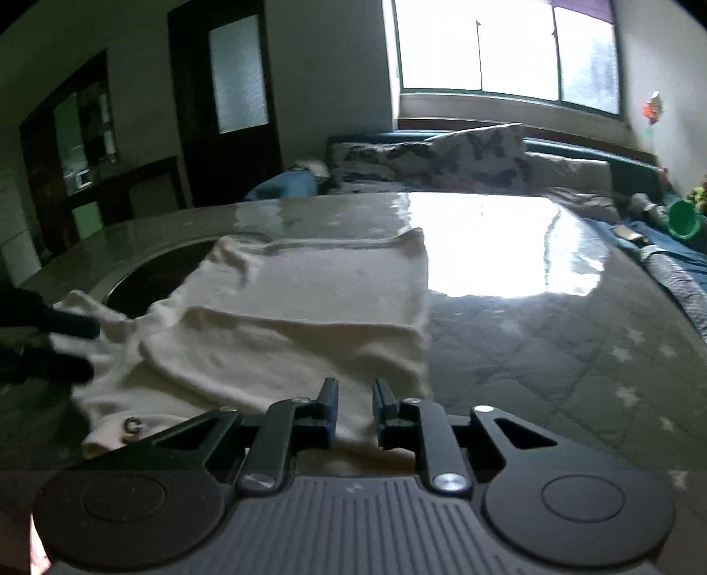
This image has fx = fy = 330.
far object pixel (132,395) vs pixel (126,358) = pixel (126,358)
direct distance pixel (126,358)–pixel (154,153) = 8.8 feet
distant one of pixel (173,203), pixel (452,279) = pixel (173,203)
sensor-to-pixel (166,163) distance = 6.9 feet
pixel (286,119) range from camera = 6.1 feet
